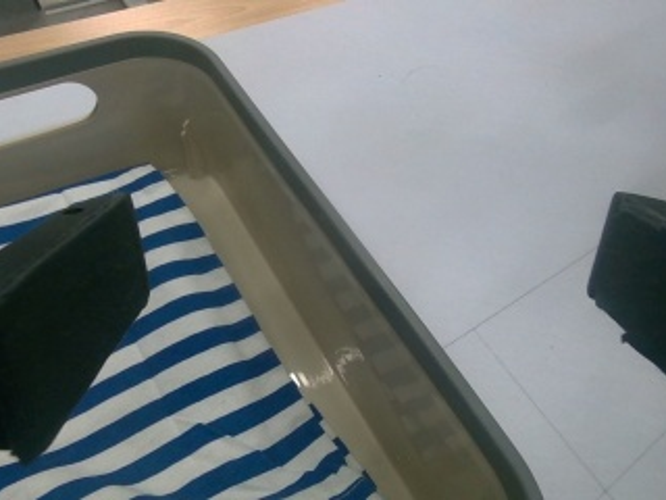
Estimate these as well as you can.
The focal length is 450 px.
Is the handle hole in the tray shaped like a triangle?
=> No, the handle hole is a long slot with a rounded end.
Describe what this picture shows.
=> Two dark gripper fingers are seen above a grey-brown plastic tray with a blue and white striped cloth inside, on a white surface.
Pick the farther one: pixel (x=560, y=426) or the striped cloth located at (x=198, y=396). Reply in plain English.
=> I think pixel (x=560, y=426).
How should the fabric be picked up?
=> Pinch a raised fold and lift gently.
